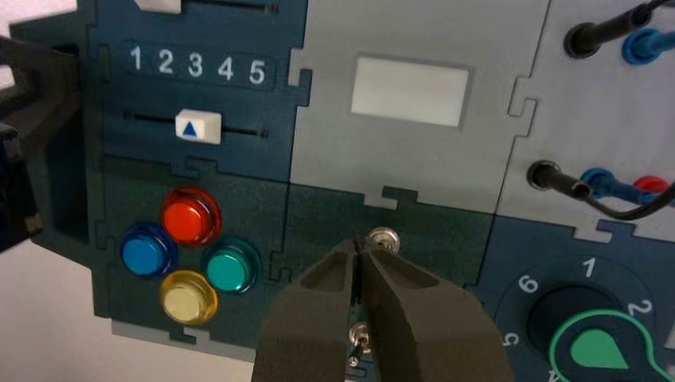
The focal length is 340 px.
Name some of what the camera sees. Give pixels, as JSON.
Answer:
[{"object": "top switch", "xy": [384, 239]}]

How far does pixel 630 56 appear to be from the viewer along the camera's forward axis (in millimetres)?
138

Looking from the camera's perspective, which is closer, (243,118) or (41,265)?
(243,118)

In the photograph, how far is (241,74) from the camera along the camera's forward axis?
162 millimetres

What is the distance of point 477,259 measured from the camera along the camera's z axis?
0.17 metres

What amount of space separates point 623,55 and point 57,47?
10.37 inches

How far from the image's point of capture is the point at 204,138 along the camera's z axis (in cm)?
15.6

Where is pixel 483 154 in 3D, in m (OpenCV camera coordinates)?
(0.069, -0.016, 0.157)

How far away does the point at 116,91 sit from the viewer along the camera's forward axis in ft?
0.56

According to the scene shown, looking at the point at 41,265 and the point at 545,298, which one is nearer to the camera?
the point at 545,298

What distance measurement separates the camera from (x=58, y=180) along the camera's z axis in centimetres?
18.9

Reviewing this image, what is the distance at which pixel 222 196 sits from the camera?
0.583ft

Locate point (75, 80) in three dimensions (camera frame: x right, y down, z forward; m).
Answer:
(-0.132, -0.056, 0.170)

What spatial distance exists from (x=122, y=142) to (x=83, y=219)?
5.5 cm

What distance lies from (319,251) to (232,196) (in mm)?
54

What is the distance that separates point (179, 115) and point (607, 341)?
218mm

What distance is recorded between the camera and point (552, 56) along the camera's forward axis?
0.473 feet

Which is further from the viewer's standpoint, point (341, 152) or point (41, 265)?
point (41, 265)
